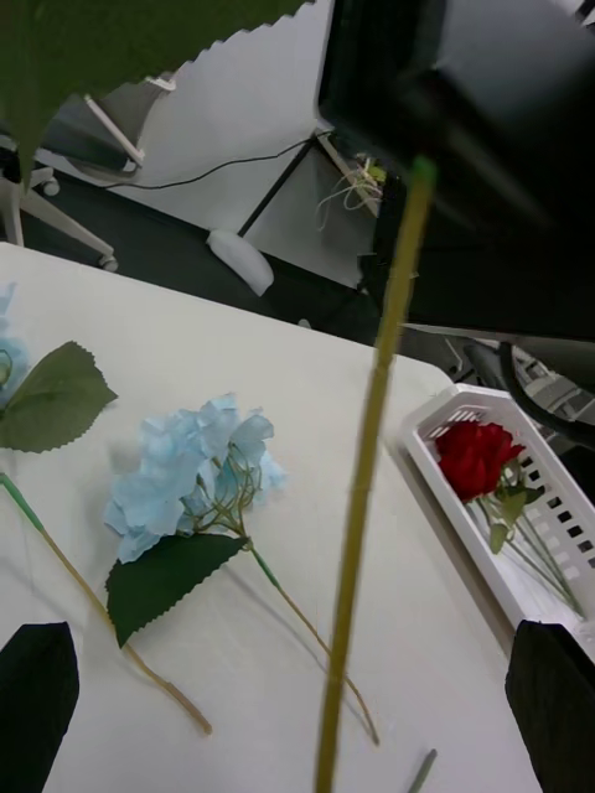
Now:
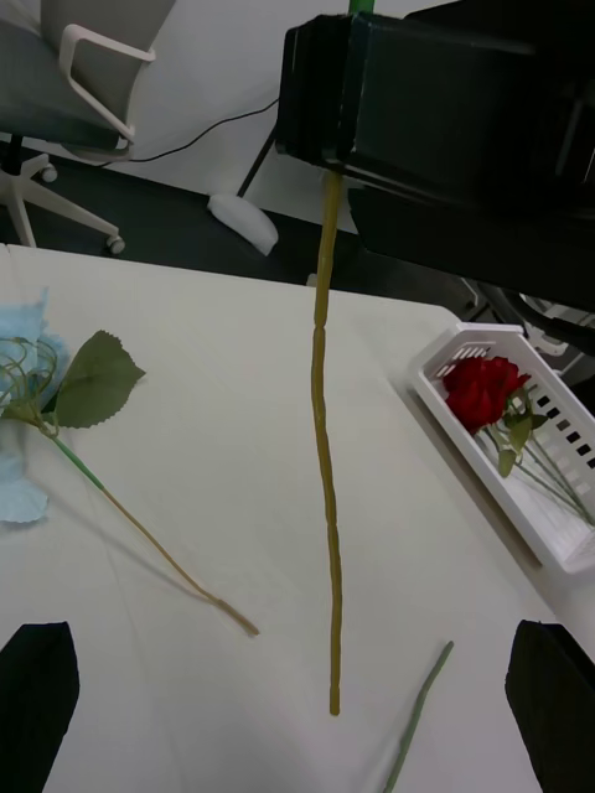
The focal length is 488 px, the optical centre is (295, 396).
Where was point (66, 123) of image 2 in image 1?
[75, 137]
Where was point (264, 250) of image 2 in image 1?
[258, 291]
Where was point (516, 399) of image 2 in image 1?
[507, 470]
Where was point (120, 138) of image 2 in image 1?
[129, 160]
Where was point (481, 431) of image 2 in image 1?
[474, 502]
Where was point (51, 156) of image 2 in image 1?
[56, 171]
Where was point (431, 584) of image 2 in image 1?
[414, 674]
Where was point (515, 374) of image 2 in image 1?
[508, 443]
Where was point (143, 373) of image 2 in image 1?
[114, 397]
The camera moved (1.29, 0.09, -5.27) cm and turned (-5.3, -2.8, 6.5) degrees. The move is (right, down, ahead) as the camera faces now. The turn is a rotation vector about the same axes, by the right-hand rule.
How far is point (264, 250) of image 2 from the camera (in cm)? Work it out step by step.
In image 1: (258, 291)
Lens distortion: small
With the camera's turn undone = (258, 291) rotated by (5.3, 2.8, -6.5) degrees = (267, 247)
Disparity in x = 267 - 264 = 3 px, too small to triangulate
Depth by eye ~ 233.8 cm
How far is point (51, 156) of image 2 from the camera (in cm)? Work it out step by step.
In image 1: (56, 171)
Lens distortion: small
With the camera's turn undone = (56, 171) rotated by (5.3, 2.8, -6.5) degrees = (48, 149)
Disparity in y = 149 - 156 = -7 px, too small to triangulate
Depth by eye ~ 182.1 cm
